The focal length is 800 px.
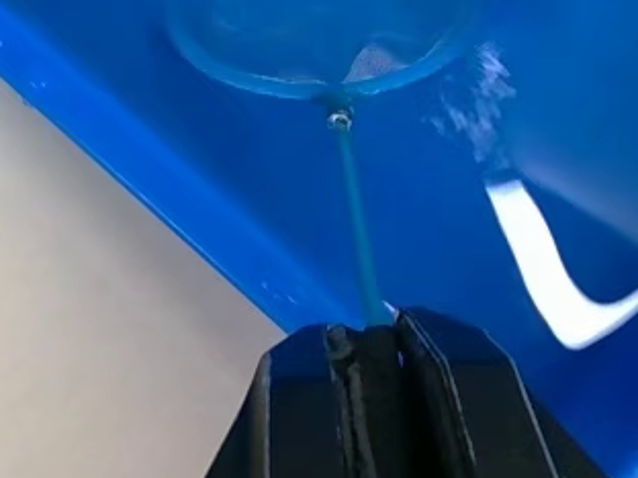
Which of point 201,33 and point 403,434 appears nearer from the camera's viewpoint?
point 403,434

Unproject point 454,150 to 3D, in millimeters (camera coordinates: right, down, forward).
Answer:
(30, -19, 180)

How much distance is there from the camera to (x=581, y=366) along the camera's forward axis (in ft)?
0.55

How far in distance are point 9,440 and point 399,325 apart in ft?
0.44

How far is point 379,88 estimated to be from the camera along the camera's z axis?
17.2 cm

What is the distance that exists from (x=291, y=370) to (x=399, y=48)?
0.373ft

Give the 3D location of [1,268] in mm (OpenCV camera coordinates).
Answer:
(-76, 7, 192)

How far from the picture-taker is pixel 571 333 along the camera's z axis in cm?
17.0

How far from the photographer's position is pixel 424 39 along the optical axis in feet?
0.57

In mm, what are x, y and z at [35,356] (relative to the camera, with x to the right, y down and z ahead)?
(-67, 28, 187)

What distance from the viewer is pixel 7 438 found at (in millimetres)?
185

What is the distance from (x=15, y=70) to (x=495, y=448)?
0.15 metres

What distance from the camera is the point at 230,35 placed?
0.590 ft

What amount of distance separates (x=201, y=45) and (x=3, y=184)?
5.9cm

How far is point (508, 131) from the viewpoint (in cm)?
18.1

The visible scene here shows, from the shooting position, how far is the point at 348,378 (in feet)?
0.25

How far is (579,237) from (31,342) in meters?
0.13

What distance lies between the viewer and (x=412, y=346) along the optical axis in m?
0.08

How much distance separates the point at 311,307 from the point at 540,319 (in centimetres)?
5.3
